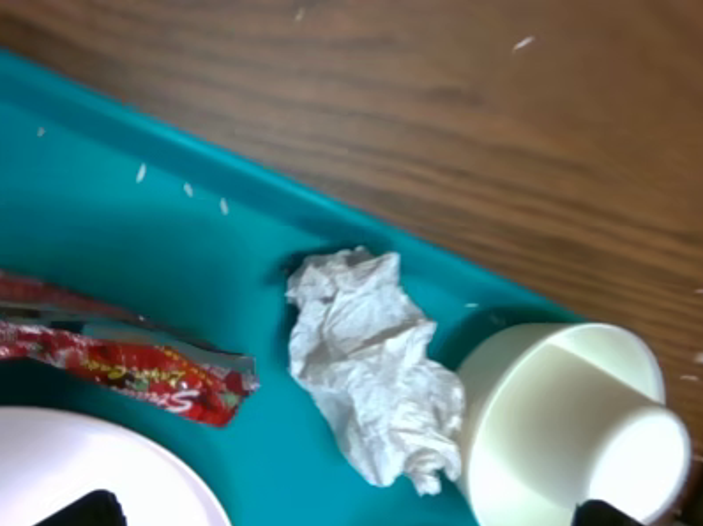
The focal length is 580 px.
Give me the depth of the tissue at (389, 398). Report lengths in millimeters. 241
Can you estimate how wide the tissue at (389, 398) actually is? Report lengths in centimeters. 5.6
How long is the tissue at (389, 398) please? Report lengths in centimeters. 11.9
